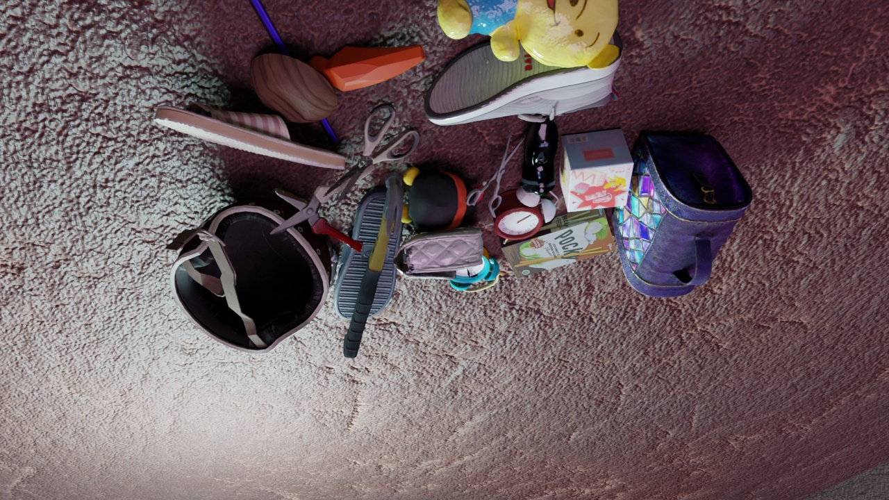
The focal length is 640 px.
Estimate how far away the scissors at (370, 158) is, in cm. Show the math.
Edge pixels: (393, 106), (338, 202)
Real span across the view ≈ 16.0 cm
Span in pixels = √((393 − 338)² + (202 − 106)²) = 111 px
Distance from the camera = focal length × real span ÷ span in pixels = 640 × 16.0 ÷ 111 = 92.3 cm
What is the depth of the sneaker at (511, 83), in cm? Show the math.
Edge pixels: (429, 87), (616, 69)
Real span across the view ≈ 24.8 cm
Span in pixels = √((616 − 429)² + (87 − 69)²) = 188 px
Distance from the camera = focal length × real span ÷ span in pixels = 640 × 24.8 ÷ 188 = 84.4 cm
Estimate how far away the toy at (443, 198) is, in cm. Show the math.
Edge pixels: (404, 204), (475, 204)
Real span across the view ≈ 11.1 cm
Span in pixels = 475 − 404 = 71 px
Distance from the camera = focal length × real span ÷ span in pixels = 640 × 11.1 ÷ 71 = 100.1 cm
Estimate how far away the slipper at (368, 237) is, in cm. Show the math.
Edge pixels: (376, 186), (350, 319)
Real span across the view ≈ 23.2 cm
Span in pixels = √((376 − 350)² + (319 − 186)²) = 136 px
Distance from the camera = focal length × real span ÷ span in pixels = 640 × 23.2 ÷ 136 = 109.2 cm
